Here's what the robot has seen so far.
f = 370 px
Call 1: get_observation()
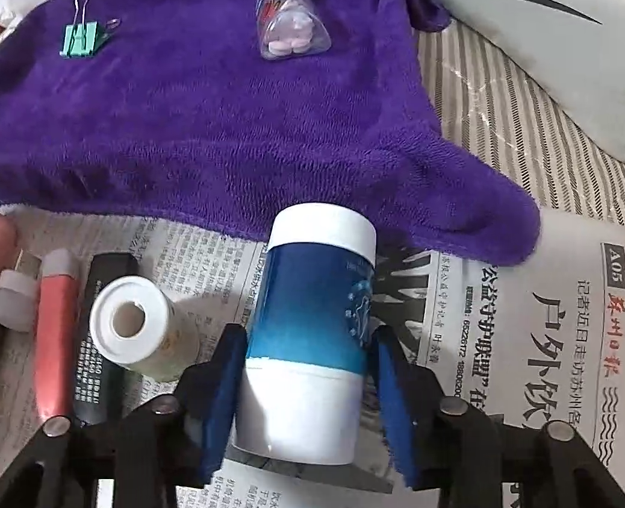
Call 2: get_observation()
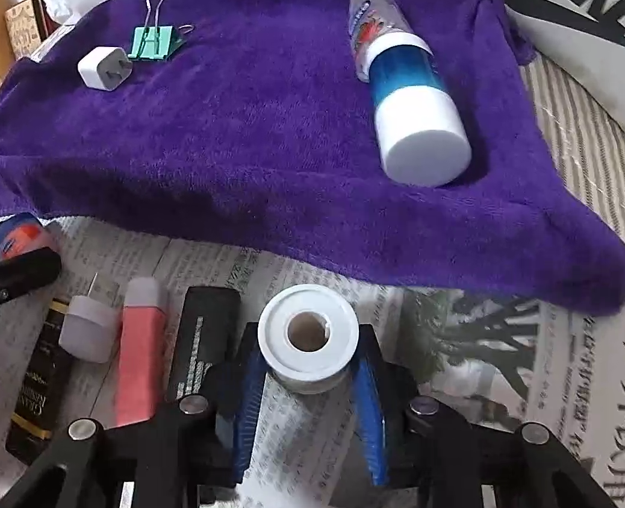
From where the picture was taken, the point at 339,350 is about 10.0 centimetres away.
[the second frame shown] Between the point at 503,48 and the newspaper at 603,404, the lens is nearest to the newspaper at 603,404.
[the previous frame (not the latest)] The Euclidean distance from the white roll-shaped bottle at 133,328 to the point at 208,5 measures 24.5 centimetres.
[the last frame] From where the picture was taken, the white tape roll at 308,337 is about 11.1 centimetres away.
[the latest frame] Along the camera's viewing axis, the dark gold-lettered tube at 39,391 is 11.5 centimetres out.
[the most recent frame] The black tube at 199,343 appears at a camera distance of 12.2 centimetres.
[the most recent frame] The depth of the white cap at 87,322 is 12.0 centimetres.
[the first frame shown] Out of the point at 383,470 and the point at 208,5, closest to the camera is the point at 383,470.
